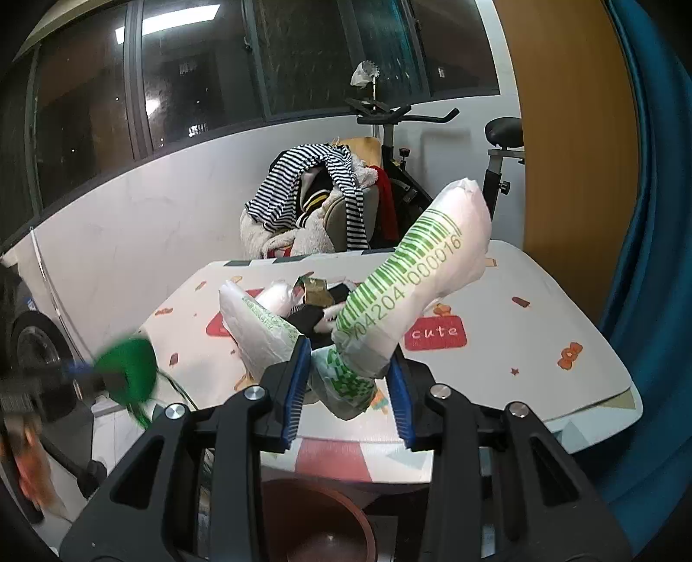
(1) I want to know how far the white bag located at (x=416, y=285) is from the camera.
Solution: 9.1 centimetres.
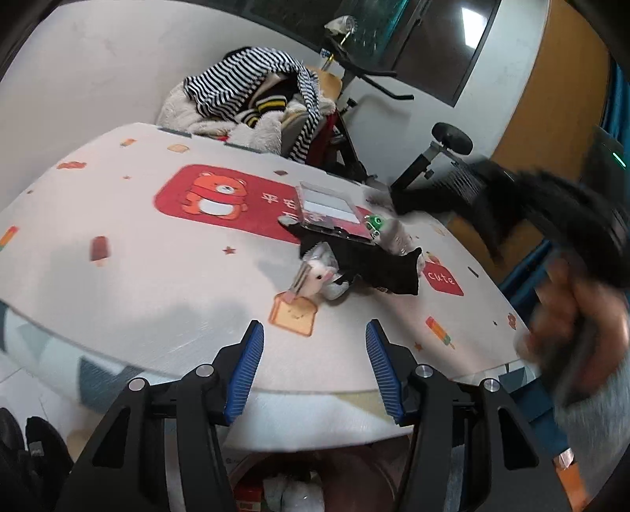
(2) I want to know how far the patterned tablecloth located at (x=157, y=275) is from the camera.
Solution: 17.8 centimetres.
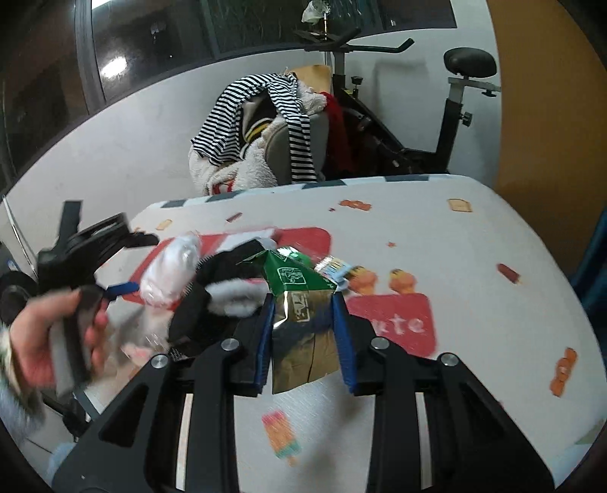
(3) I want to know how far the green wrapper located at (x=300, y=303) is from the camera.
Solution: 11.0 centimetres.
